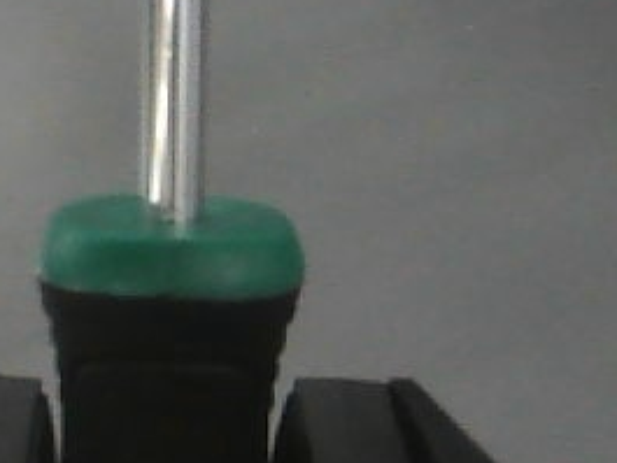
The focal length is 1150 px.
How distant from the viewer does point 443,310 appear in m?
1.600

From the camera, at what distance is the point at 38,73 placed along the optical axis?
190.4 centimetres

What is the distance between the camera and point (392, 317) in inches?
62.48

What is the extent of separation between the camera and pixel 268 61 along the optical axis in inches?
76.93

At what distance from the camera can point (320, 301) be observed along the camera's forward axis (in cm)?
160.1

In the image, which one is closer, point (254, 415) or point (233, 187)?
point (254, 415)

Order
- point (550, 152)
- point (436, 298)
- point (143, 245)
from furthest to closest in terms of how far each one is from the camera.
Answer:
point (550, 152) > point (436, 298) > point (143, 245)

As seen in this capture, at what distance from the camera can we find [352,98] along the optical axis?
189.8 centimetres

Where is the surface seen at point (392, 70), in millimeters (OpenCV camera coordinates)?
(140, -272, 1954)

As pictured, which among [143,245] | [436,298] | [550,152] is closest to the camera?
[143,245]

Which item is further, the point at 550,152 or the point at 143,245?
the point at 550,152

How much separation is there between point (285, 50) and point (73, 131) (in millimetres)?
406

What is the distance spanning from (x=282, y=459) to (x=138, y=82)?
1.832m

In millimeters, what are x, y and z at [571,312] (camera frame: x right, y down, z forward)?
(348, 107, 1609)

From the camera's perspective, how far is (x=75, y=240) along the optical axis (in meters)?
0.107

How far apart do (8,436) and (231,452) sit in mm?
21

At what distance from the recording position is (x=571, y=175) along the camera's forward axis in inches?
70.68

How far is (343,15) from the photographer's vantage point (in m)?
2.057

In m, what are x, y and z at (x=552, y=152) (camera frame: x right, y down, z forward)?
(0.373, -0.124, 1.830)

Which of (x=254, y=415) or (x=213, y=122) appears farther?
(x=213, y=122)

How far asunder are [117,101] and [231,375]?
5.900ft

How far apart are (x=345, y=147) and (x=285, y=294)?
1.713 metres

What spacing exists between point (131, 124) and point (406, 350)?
0.592 meters
